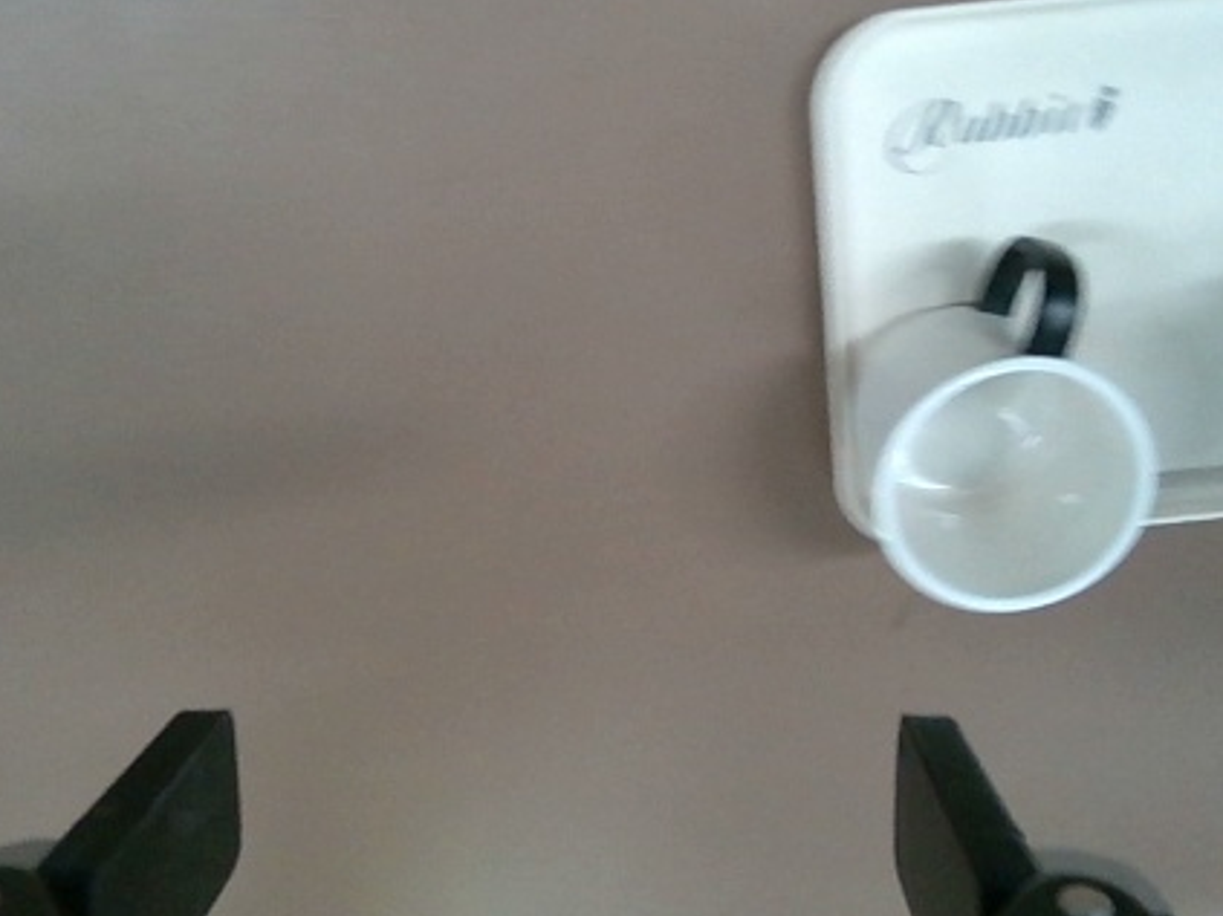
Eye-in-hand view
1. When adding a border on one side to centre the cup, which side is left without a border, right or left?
Left.
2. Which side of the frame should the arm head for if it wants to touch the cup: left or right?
Right.
